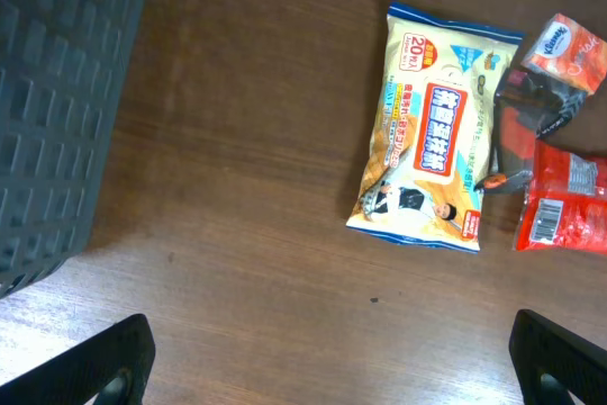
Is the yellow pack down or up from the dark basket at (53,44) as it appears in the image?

Down.

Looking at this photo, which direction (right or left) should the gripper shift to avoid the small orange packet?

Left.

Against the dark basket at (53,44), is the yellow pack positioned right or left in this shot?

Right.

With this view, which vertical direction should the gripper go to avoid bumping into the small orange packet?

Down.

